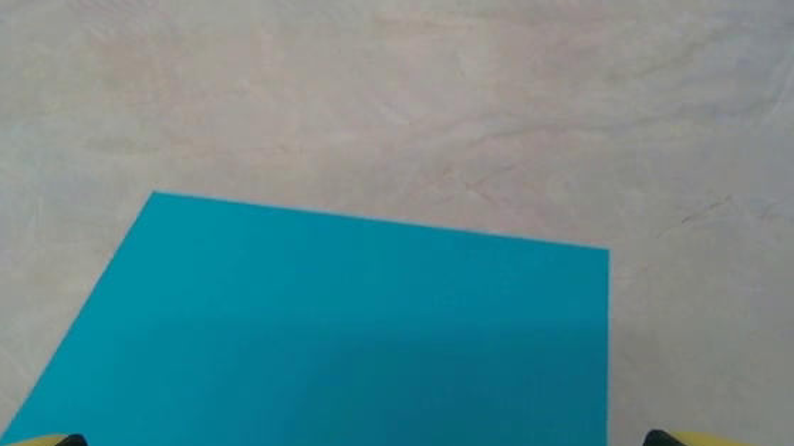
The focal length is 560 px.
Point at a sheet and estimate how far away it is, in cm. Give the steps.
Location: (335, 392)
Edge pixels: (31, 392), (607, 392)
Size in the image = 607 - 31 = 576 px
True size ≈ 19.9 cm
Distance = focal length · true size / size in the image = 560 · 19.9 / 576 = 19.3 cm
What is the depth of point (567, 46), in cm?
27.8
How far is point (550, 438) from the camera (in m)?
0.170
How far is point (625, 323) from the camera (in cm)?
18.8
